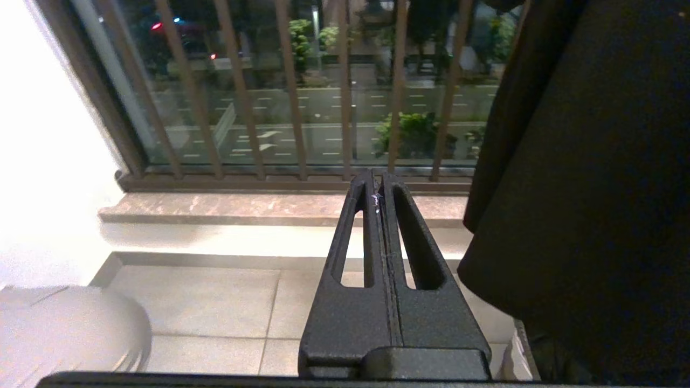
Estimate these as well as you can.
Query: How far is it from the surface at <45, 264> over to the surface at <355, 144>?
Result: approximately 0.923 meters
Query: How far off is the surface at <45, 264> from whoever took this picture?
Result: approximately 0.974 meters
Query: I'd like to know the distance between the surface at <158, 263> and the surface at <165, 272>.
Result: approximately 0.045 meters
